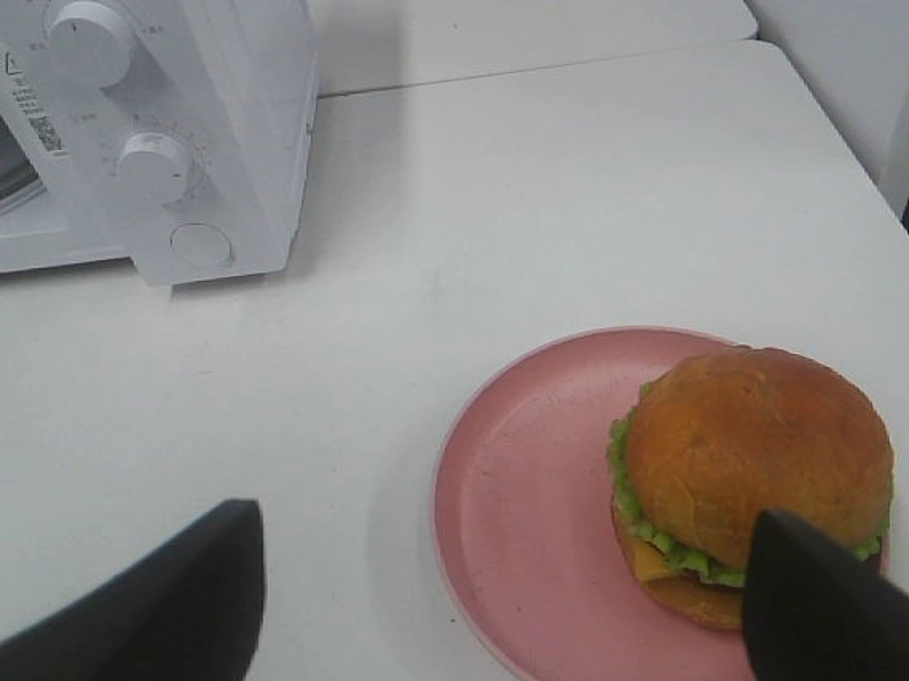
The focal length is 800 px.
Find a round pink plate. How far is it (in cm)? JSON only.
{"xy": [533, 527], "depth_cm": 38.7}
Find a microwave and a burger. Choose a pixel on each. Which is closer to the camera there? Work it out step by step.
Microwave: pixel (176, 136), depth ~ 44.9 cm
Burger: pixel (748, 469), depth ~ 29.9 cm
Depths: 29.9 < 44.9
Closer: burger
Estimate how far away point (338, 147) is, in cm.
63.8
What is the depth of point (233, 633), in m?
0.104
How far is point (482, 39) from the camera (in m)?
0.732
